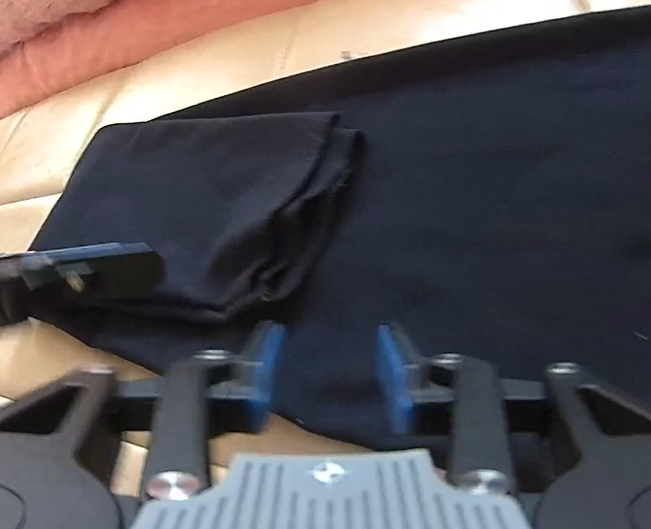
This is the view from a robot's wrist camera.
(1) Distance, pixel (178, 44) to pixel (489, 404) (cm)?
Solution: 46.1
(2) Pixel (199, 527) or pixel (368, 158): which one is nearer the camera?
Solution: pixel (199, 527)
(3) How far from the camera would you say pixel (178, 44) is (cm)?
Solution: 44.6
(4) Give me the depth of pixel (290, 10). Report lengths in cm.
Solution: 38.6
